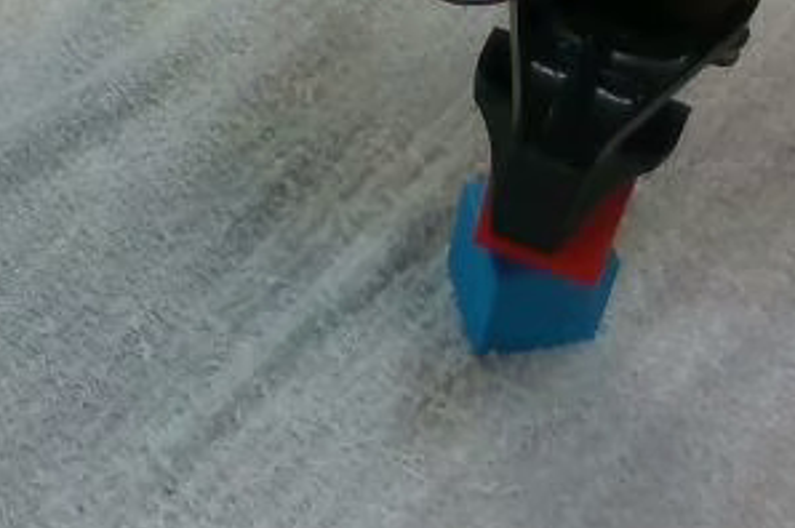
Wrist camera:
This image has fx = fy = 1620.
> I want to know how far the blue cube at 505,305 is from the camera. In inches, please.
Around 19.3 inches.
